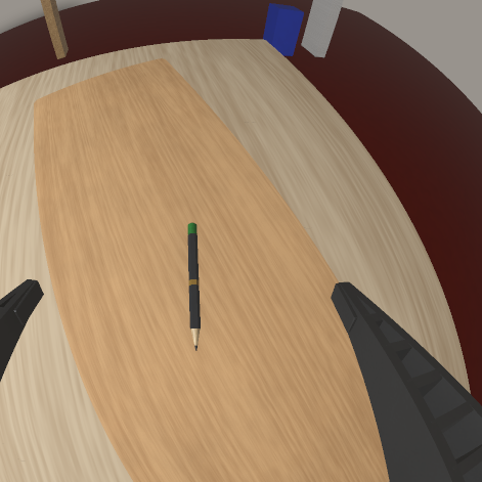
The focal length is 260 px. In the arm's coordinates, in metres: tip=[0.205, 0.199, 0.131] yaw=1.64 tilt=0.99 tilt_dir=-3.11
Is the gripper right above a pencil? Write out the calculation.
Pencil: pixel (193, 282)
Spot straight below the gripper: (187, 332)
Error right in the picture ≈ 0.005 m
Error up in the picture ≈ 0.038 m
Picture right, in the arm's axes = (cos(yaw), sin(yaw)) = (cos(1.64), sin(1.64)) = (-0.069, 0.998)
Picture up, in the arm's axes = (-sin(yaw), cos(yaw)) = (-0.998, -0.069)
Move = error right × picture right + error up × picture up = 0.005 × (-0.069, 0.998) + 0.038 × (-0.998, -0.069) = (-0.038, 0.002) m
Goal = tip + move = (0.205, 0.199) + (-0.038, 0.002) = (0.167, 0.201) m
Distance to move = √((-0.038)² + 0.002²) = 0.038 m
Lined up (within 0.02 m)? 0.038 ≥ 0.02, so no
